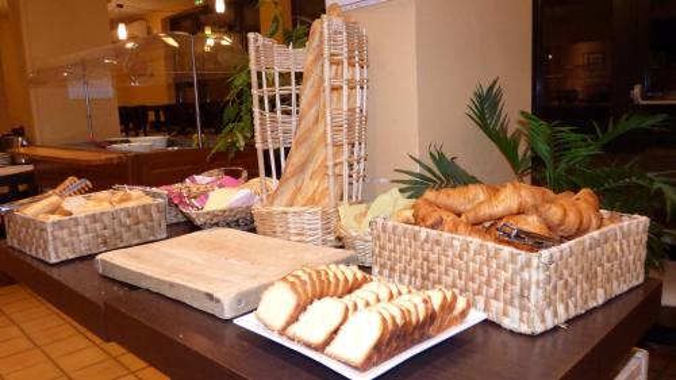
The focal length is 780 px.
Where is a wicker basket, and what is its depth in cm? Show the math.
Position in the image: (515, 269)
Endpoints: (375, 264), (642, 275)
Size in pixels = √((642 - 375)² + (275 - 264)²) = 267 px
Real size ≈ 37.9 cm
Depth = focal length · real size / size in pixels = 780 · 37.9 / 267 = 110.7 cm
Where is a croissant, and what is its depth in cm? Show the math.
Position in the image: (507, 202)
Endpoints: (463, 218), (549, 190)
Size in pixels = √((549 - 463)² + (218 - 190)²) = 90 px
Real size ≈ 13.6 cm
Depth = focal length · real size / size in pixels = 780 · 13.6 / 90 = 117.9 cm
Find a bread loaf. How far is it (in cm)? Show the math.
Position in the image: (304, 292)
Endpoints: (256, 315), (358, 269)
Size in pixels = √((358 - 256)² + (315 - 269)²) = 112 px
Real size ≈ 15.5 cm
Depth = focal length · real size / size in pixels = 780 · 15.5 / 112 = 107.9 cm
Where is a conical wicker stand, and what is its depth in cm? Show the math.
Position in the image: (284, 123)
Endpoints: (306, 242), (325, 15)
Size in pixels = √((325 - 306)² + (242 - 15)²) = 228 px
Real size ≈ 46.0 cm
Depth = focal length · real size / size in pixels = 780 · 46.0 / 228 = 157.4 cm
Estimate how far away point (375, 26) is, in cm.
166.0
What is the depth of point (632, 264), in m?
1.193
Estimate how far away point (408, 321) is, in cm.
97.9
